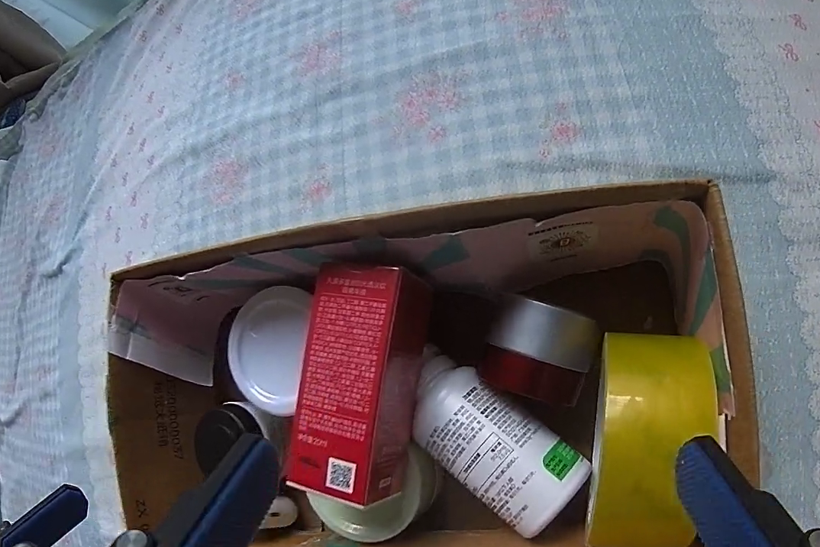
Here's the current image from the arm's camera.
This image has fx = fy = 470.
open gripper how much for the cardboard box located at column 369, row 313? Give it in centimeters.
5.1 cm
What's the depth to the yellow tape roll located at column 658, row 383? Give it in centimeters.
15.6 cm
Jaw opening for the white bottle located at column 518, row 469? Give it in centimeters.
4.4 cm
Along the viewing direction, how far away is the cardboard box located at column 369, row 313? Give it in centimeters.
18.8 cm
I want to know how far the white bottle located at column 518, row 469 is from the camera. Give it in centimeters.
19.6 cm
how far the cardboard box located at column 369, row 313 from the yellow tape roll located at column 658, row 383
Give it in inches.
4.5 in
